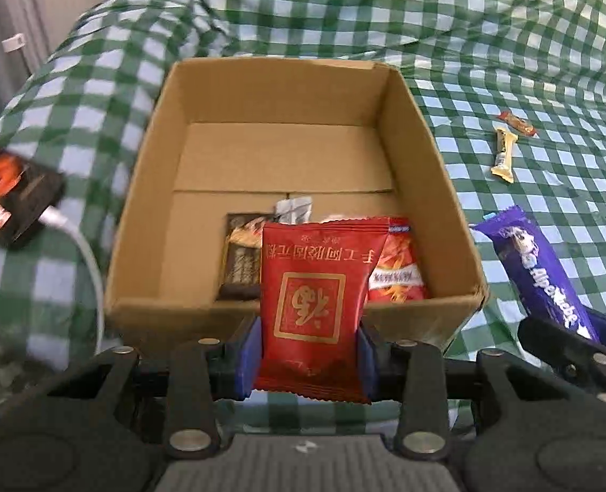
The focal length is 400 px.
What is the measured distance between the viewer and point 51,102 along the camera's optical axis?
326 millimetres

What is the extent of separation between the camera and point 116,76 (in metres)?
0.379

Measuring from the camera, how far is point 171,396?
74mm

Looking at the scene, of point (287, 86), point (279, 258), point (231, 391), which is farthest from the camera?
point (287, 86)

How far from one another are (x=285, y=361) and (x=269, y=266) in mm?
38

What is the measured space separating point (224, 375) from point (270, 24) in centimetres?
69.8

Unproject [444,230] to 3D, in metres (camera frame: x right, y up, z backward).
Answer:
(0.128, 0.013, -0.343)

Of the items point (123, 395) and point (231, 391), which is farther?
point (231, 391)

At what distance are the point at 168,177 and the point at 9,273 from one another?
0.227 meters

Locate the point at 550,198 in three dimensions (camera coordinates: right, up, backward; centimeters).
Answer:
(37.2, 6.7, -51.3)

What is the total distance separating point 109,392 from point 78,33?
543 mm

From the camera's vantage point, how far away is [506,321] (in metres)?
0.389

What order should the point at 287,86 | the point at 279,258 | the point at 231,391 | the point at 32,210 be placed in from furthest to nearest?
the point at 287,86, the point at 32,210, the point at 279,258, the point at 231,391

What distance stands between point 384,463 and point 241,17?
2.411 feet

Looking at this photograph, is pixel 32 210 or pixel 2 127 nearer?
pixel 32 210

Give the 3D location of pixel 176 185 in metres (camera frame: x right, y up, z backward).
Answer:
(-0.148, 0.069, -0.444)

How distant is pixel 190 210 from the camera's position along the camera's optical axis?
0.428 metres

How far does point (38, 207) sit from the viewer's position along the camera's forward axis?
0.811 ft

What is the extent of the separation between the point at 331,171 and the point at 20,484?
1.522ft

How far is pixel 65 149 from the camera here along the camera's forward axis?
0.301 m

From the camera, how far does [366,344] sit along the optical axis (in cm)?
11.8

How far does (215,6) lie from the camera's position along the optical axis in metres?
0.602
